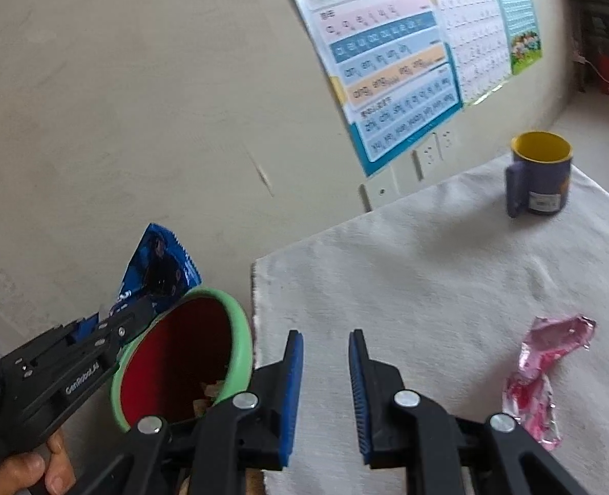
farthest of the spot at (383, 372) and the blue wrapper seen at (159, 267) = The blue wrapper seen at (159, 267)
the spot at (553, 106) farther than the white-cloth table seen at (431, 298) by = 758 millimeters
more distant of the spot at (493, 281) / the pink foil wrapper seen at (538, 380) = The spot at (493, 281)
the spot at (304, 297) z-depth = 395 millimeters
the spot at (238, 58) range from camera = 415 millimeters
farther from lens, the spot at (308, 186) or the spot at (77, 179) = The spot at (308, 186)
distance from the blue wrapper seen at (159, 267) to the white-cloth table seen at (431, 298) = 266 millimeters
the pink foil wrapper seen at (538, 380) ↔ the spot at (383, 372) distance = 209 millimeters
